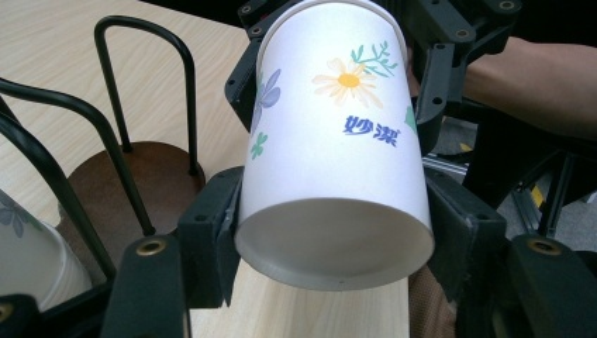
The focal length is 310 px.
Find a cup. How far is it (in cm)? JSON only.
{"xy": [334, 235], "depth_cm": 7.3}
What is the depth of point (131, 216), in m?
0.230
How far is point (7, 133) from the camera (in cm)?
11.7
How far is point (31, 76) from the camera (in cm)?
33.3
